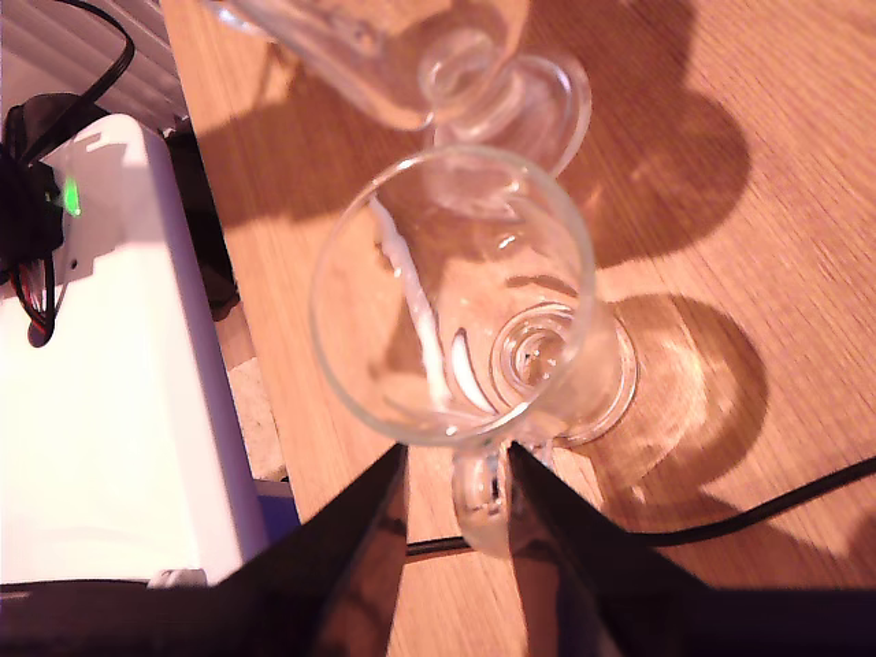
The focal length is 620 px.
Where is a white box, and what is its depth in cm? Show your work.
Position in the image: (125, 356)
Opposite edges: (131, 118), (134, 579)
Size in pixels = √((134 - 131)² + (579 - 118)²) = 461 px
True size ≈ 24.2 cm
Depth = focal length · true size / size in pixels = 620 · 24.2 / 461 = 32.5 cm
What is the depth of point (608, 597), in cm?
7.5
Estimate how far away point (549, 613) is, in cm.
9.7
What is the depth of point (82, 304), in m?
0.323
